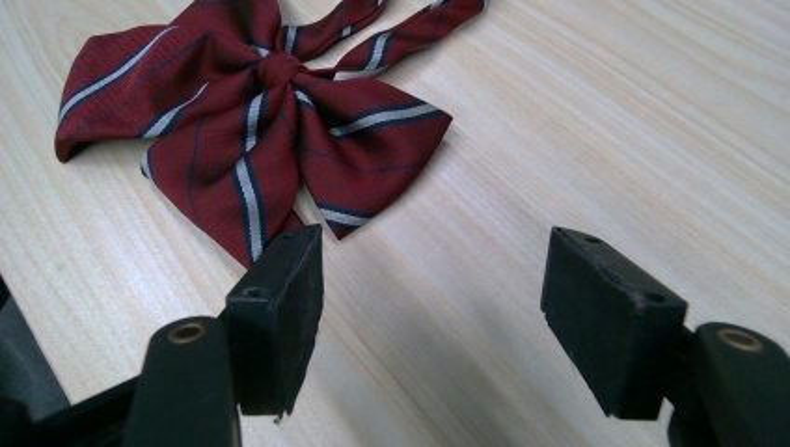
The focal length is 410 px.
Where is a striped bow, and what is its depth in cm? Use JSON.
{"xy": [252, 121], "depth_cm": 14.7}
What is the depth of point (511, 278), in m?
0.134
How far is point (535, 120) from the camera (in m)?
0.154
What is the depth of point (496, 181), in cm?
14.6
